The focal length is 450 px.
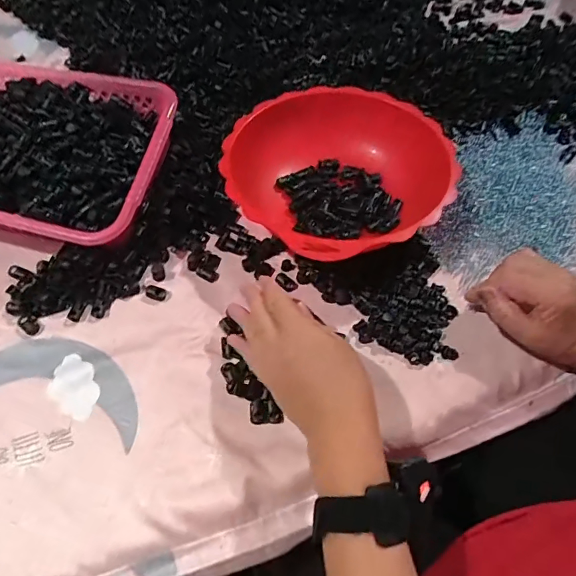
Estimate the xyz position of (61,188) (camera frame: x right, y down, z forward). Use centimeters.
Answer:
(-22.3, -9.8, 44.3)

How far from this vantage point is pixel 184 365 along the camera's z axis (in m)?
0.440

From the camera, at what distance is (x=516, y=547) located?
1.268ft

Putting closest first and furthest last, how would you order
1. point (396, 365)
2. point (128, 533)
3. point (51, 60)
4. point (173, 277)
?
1. point (128, 533)
2. point (396, 365)
3. point (173, 277)
4. point (51, 60)

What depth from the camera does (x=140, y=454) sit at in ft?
1.296

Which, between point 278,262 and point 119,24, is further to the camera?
point 119,24

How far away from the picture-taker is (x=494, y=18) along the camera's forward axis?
0.798m

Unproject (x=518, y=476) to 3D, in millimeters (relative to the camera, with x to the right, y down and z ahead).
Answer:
(258, 211, 504)

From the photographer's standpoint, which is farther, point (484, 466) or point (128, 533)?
point (484, 466)

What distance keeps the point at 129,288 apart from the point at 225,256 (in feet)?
0.356

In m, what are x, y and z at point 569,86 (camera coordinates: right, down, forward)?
(0.407, -0.291, 0.651)

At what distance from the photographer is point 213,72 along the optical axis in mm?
623

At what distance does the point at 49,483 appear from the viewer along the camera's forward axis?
37.9 cm

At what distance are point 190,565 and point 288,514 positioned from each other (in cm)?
8.7

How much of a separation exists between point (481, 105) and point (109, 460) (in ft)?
2.048

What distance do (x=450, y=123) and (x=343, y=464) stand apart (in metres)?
0.492

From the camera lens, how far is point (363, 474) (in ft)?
1.003

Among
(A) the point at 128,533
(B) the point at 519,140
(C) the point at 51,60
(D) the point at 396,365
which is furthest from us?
(C) the point at 51,60

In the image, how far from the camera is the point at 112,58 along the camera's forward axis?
63.9 centimetres

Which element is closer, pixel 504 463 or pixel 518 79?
pixel 504 463

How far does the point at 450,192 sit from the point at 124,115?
1.201 feet

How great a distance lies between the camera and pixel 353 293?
1.522ft

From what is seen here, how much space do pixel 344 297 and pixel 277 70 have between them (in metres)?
0.399
